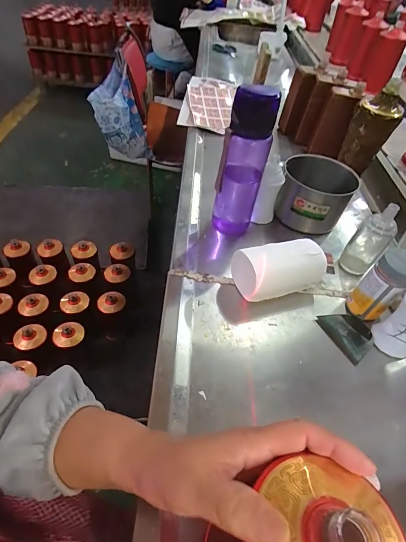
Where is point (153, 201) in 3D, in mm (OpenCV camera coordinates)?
(-278, -381, 1835)

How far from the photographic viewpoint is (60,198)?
152.6 centimetres

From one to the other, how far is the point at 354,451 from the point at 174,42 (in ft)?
7.425

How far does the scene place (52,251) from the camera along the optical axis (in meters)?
1.102

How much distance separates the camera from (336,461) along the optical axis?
0.186 m

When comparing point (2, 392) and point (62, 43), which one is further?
point (62, 43)

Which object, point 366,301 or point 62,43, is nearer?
point 366,301

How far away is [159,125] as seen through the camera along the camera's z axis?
4.968 feet

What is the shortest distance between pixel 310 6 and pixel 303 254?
203.9 centimetres

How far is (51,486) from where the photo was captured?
232 millimetres

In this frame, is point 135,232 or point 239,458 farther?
point 135,232

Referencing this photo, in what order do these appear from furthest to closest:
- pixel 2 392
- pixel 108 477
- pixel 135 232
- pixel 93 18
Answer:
1. pixel 93 18
2. pixel 135 232
3. pixel 2 392
4. pixel 108 477

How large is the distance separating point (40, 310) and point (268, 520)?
0.932 meters

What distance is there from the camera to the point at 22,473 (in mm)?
222

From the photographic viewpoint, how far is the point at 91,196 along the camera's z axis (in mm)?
1552

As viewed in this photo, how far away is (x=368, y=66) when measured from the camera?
1.302 metres

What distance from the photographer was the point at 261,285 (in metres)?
0.468

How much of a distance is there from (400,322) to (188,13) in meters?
1.984

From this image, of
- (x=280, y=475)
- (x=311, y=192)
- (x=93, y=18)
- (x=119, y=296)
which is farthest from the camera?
(x=93, y=18)

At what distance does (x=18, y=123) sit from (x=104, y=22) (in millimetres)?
869

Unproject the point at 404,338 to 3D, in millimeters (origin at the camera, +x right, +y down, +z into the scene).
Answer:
(271, 93, 438)

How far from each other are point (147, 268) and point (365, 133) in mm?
869

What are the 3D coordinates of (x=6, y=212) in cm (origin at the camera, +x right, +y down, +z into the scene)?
(-90.0, -26.0, 146.1)
